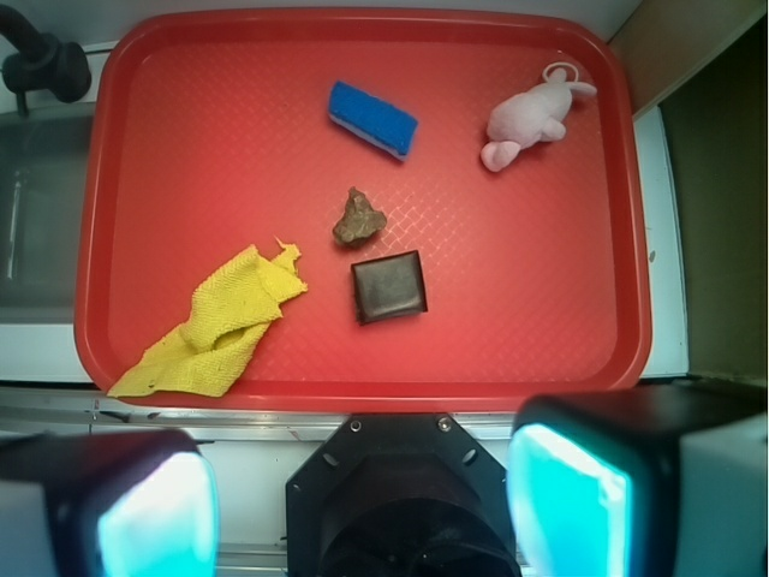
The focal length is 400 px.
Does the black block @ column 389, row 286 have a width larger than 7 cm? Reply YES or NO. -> NO
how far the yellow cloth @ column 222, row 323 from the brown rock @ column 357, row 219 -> 11.9 cm
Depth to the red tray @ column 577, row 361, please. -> 29.4 cm
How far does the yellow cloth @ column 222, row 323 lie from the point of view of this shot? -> 27.4 cm
